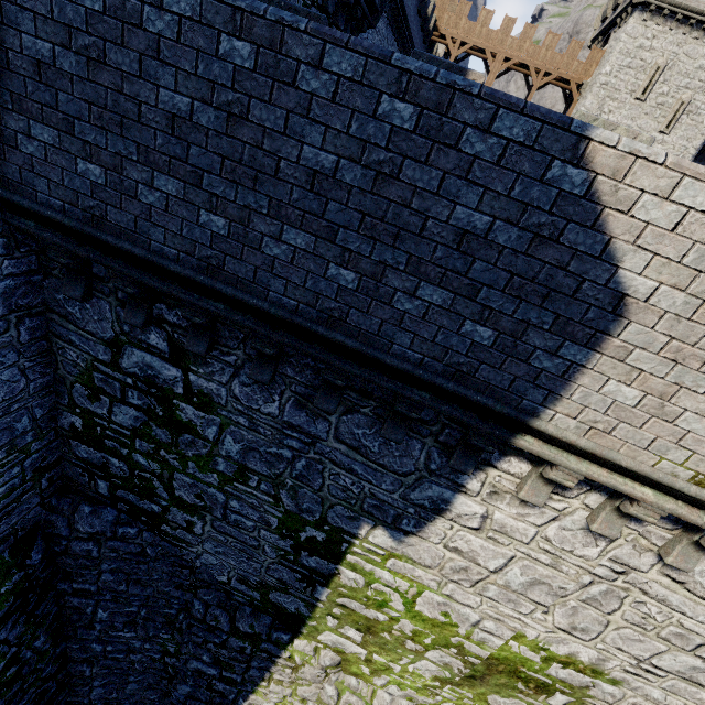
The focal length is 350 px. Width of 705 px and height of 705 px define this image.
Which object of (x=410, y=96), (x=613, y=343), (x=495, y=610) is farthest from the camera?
(x=495, y=610)

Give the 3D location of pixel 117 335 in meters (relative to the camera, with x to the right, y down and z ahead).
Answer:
(-3.64, -0.26, 5.46)

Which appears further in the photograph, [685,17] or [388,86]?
[685,17]

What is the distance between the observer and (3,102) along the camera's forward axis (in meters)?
3.78

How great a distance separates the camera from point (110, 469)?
7008 mm

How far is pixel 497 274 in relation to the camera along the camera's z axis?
3.31 m

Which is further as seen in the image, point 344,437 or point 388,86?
point 344,437

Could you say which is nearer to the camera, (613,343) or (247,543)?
(613,343)

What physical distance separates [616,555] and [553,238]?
468cm

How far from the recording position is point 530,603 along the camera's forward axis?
226 inches

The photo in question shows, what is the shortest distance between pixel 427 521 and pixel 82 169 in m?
6.47

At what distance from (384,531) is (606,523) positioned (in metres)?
3.13

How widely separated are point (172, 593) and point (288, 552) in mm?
3607

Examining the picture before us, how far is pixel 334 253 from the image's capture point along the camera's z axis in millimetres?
3598

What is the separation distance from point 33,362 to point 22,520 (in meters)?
3.58

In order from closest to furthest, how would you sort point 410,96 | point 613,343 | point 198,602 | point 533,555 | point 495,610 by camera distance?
point 410,96
point 613,343
point 533,555
point 495,610
point 198,602

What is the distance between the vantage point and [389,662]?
24.6 feet

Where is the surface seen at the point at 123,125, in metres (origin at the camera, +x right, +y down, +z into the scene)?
(-2.31, -2.30, 3.57)

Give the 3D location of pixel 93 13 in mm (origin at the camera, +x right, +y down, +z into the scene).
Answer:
(-2363, -3086, 3211)

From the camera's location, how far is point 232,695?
8586mm

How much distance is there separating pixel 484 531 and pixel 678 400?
3.18m

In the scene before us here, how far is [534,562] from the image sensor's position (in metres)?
5.34

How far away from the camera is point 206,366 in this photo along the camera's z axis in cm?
529
